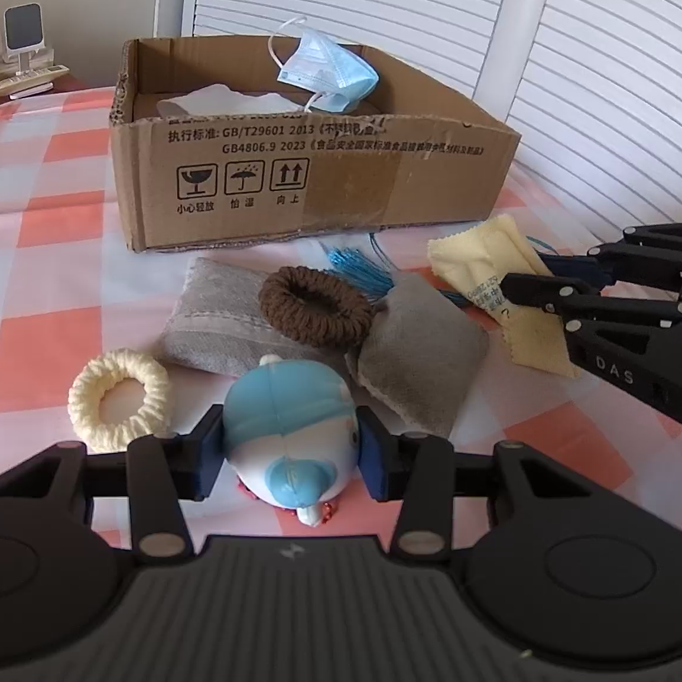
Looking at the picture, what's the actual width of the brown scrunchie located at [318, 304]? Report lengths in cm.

~5 cm.

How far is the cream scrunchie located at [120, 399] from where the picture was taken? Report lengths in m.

~0.17 m.

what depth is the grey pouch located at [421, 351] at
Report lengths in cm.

~18 cm.

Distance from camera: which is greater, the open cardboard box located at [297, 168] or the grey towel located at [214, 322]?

The open cardboard box.

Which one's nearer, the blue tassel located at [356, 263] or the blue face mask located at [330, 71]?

The blue tassel.

